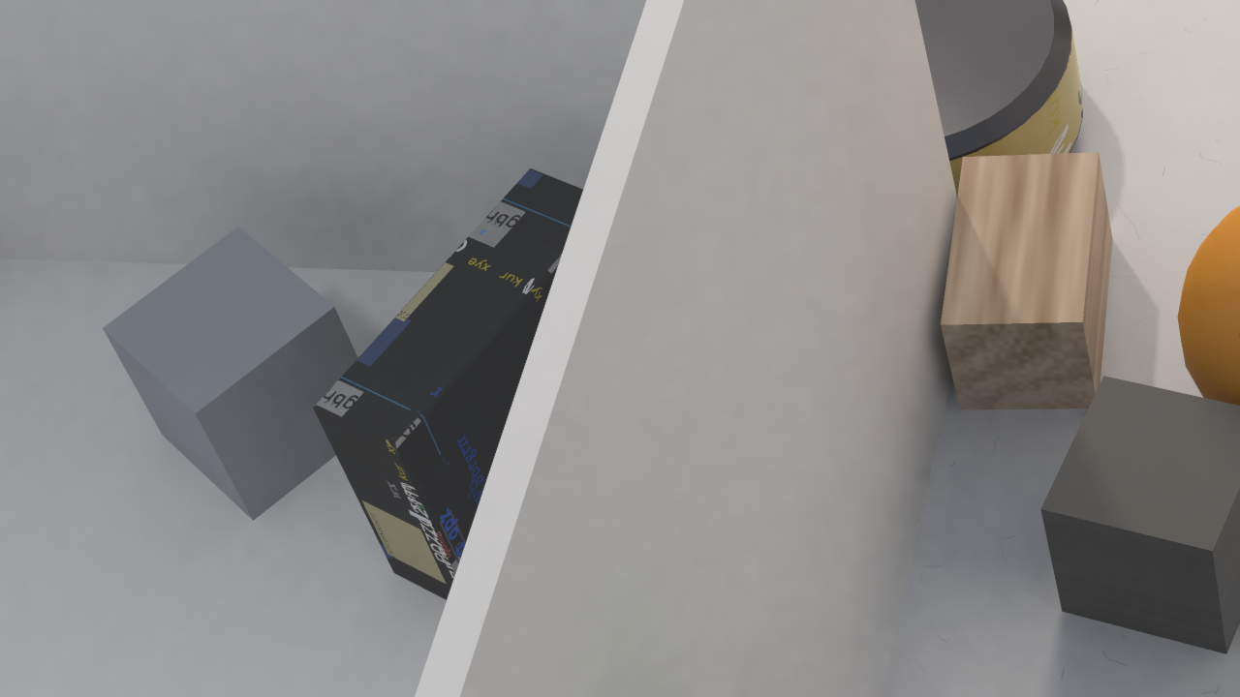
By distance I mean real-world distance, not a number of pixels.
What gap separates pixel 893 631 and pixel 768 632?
0.11 m

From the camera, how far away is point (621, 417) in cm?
50.0

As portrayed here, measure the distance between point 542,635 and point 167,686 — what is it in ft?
0.93

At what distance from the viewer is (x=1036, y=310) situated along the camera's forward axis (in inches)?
27.73

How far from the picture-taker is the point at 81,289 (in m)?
0.83

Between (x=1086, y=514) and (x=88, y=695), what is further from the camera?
(x=88, y=695)

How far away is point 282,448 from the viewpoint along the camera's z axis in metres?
0.75

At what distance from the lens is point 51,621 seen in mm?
753

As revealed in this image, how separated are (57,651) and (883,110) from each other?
256 mm

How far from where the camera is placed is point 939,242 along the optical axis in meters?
0.72

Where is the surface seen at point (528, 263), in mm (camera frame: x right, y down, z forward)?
(-22, -20, 700)

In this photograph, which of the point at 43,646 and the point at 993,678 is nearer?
the point at 993,678

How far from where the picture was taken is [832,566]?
63.6 cm

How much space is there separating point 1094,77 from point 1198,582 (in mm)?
193

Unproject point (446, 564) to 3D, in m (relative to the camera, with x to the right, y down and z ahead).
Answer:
(-0.042, 0.052, 0.708)

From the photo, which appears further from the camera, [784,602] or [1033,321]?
[1033,321]

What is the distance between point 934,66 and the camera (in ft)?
2.50

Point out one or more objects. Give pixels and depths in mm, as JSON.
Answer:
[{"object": "block", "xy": [1151, 515], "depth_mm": 649}]
